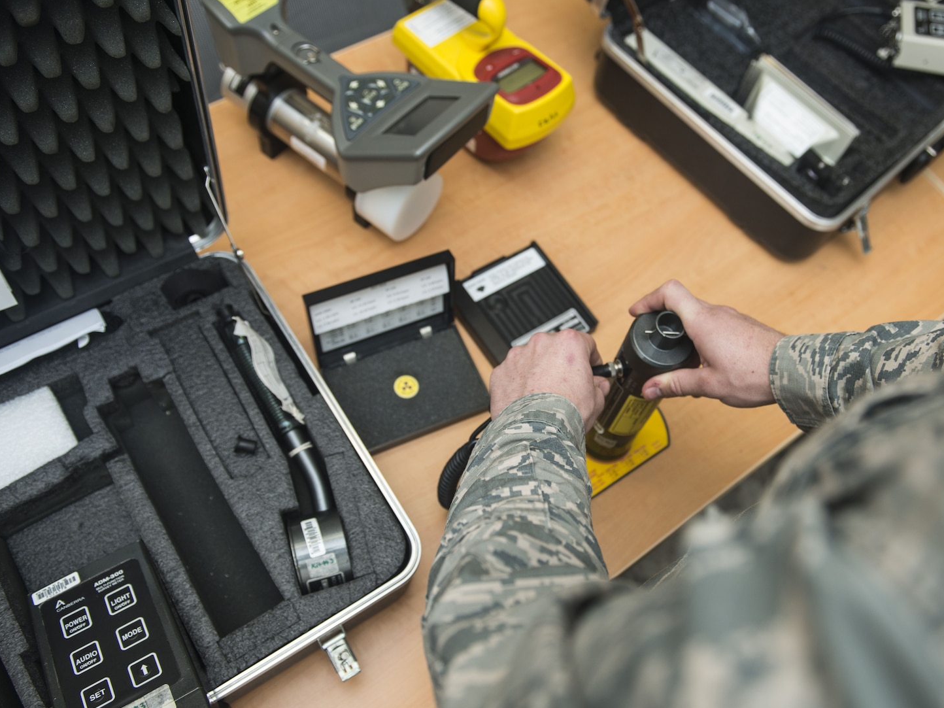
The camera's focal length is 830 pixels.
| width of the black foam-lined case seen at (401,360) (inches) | 5.6 |
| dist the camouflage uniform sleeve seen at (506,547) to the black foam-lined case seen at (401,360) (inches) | 14.7 |
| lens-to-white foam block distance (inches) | 28.7 |
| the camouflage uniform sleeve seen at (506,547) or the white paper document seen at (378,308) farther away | white paper document |
